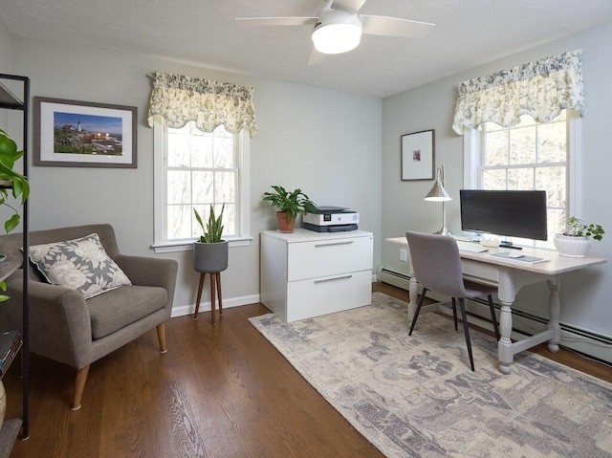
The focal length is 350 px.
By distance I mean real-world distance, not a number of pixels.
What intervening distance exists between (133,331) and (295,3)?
2.19m

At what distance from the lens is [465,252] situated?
2.47 meters

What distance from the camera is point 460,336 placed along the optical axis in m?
2.77

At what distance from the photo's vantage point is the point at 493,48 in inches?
108

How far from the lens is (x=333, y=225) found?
11.3 ft

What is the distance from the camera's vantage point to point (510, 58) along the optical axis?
2863 millimetres

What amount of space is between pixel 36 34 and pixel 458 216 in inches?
145

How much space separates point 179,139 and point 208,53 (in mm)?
774

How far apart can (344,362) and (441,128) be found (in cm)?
248

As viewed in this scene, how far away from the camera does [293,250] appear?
3023mm

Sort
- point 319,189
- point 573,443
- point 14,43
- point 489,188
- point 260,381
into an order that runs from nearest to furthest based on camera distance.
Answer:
1. point 573,443
2. point 260,381
3. point 14,43
4. point 489,188
5. point 319,189

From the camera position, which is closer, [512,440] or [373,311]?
[512,440]

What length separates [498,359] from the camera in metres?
2.33

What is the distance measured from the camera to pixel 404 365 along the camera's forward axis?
7.59ft

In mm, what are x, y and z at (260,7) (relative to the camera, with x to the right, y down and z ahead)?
(-274, -1336, 2125)

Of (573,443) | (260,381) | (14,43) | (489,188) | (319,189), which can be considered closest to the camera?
(573,443)

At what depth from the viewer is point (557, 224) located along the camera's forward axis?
2662 mm

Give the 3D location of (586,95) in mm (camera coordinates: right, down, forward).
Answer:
(1924, -918, 2418)

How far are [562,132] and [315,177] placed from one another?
2177mm

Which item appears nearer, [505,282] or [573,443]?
[573,443]

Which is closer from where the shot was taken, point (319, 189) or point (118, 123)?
point (118, 123)

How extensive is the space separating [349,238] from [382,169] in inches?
54.8

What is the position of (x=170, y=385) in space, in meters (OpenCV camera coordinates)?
(-0.79, 0.92, 2.07)
